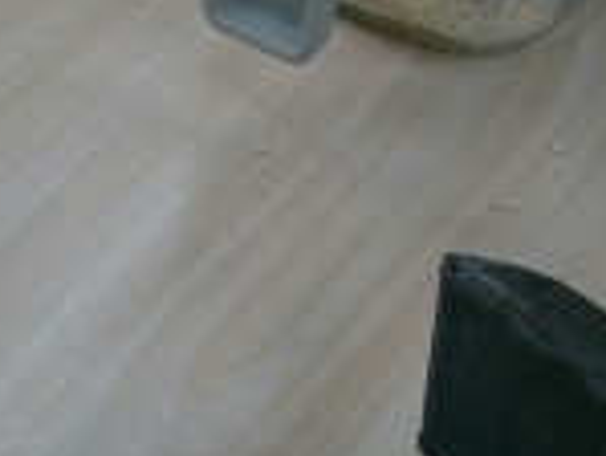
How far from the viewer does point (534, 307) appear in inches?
3.51

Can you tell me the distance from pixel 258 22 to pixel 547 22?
0.227 ft

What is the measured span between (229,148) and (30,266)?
0.045 meters

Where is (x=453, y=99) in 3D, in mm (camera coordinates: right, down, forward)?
(28, -25, 185)

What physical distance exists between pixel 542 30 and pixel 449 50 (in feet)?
0.063

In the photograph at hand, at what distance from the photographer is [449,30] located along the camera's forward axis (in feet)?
0.616

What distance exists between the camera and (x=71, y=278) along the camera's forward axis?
15.0 cm

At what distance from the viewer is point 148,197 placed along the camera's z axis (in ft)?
0.531

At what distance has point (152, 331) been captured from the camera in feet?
0.480

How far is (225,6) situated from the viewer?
15.0 cm

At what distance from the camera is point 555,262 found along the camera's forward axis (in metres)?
0.166

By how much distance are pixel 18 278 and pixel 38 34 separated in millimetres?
61

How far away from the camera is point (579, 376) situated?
8.0cm

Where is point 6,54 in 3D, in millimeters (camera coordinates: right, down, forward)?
(-62, -37, 178)

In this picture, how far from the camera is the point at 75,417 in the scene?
0.136 meters

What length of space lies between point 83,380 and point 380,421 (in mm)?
47

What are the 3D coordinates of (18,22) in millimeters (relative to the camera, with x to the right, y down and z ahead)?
(-61, -45, 184)

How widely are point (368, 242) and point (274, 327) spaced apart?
0.025m
